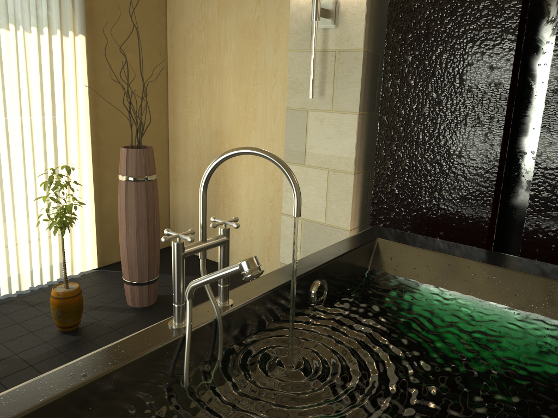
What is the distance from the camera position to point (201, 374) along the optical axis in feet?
4.01

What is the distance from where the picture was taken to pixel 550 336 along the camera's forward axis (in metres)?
1.49

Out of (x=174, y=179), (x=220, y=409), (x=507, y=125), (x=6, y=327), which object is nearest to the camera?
(x=220, y=409)

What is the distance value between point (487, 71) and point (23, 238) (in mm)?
2784

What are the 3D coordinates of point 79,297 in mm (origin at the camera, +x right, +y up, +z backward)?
(-1083, -525, -2628)

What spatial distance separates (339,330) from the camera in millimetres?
1485

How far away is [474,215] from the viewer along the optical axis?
2.20 meters

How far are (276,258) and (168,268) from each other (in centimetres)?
84

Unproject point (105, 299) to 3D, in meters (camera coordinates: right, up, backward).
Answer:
(-1.10, -0.62, -3.05)

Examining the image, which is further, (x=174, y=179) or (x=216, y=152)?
(x=174, y=179)

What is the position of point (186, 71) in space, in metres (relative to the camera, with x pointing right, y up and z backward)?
(-0.70, 0.98, -3.62)

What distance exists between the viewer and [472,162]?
2.17 meters

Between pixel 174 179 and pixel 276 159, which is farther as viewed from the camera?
pixel 174 179

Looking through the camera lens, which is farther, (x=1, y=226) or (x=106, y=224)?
(x=106, y=224)

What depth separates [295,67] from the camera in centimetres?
264

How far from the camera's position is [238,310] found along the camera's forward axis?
4.45 feet

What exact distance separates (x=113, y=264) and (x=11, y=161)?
1084 millimetres

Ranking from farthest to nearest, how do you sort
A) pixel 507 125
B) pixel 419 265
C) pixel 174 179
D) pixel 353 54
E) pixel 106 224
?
pixel 174 179, pixel 106 224, pixel 353 54, pixel 507 125, pixel 419 265

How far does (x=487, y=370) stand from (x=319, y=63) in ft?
5.74

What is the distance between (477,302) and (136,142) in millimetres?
2734

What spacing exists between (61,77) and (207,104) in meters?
0.98

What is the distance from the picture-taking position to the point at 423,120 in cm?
227

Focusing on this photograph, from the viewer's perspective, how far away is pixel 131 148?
279 centimetres
